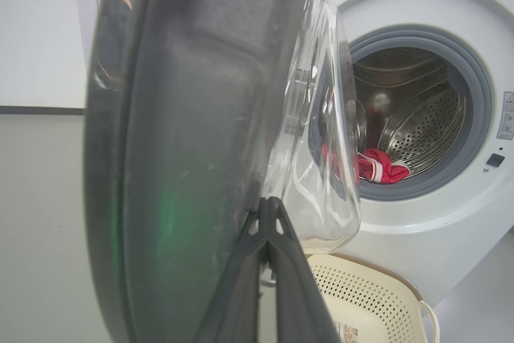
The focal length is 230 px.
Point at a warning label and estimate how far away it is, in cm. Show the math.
Position in the image: (511, 108)
Endpoints: (505, 138), (513, 92)
Span in pixels = √((513 - 505)² + (138 - 92)²) = 47 px
Actual span ≈ 8.2 cm
Distance = focal length · actual span / span in pixels = 230 · 8.2 / 47 = 40.1 cm
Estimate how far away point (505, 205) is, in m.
0.43
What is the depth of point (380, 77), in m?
0.74
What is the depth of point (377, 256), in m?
0.59
